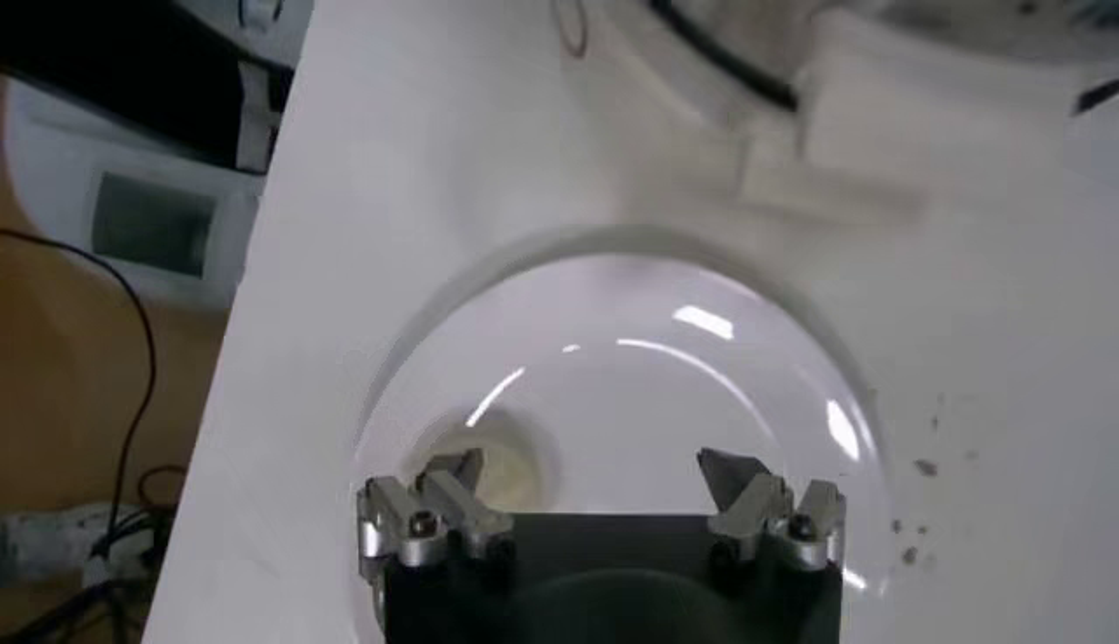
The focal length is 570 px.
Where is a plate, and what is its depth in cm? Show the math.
Pixel: (619, 361)
Endpoints: (418, 345), (885, 487)
Size in pixels = √((885 − 418)² + (487 − 345)²) = 488 px
Actual size ≈ 29.5 cm
Distance from the camera = focal length × actual size / size in pixels = 570 × 29.5 / 488 = 34.5 cm
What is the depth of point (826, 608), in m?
0.132
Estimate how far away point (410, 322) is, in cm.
35.4
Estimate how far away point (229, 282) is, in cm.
84.1
